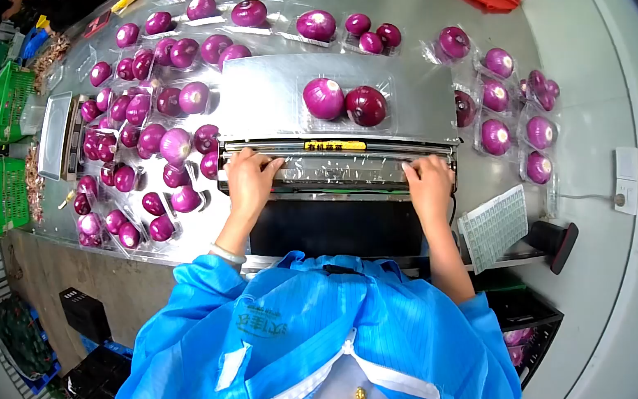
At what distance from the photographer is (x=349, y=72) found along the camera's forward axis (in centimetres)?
44.3

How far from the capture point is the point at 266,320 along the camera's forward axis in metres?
0.23

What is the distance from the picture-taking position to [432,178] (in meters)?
0.41

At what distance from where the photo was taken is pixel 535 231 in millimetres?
643

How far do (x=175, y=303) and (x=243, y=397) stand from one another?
24.7 centimetres

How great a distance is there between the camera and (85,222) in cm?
52.8

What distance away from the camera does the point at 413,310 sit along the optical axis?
230 millimetres

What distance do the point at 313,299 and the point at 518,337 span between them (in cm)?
74.5

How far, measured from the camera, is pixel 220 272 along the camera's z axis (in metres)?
0.36

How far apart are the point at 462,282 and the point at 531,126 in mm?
549

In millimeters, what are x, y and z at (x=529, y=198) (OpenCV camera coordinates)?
(967, -17, 859)

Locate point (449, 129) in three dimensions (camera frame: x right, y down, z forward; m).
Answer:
(0.270, -0.145, 0.458)

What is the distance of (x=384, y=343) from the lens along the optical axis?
0.653 ft

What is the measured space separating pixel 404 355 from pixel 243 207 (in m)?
0.32

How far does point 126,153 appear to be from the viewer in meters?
0.65

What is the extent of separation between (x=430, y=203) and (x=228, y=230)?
344mm

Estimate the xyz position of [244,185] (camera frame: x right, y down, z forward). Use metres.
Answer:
(-0.123, -0.023, 0.405)

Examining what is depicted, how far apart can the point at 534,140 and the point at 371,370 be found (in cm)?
76.5
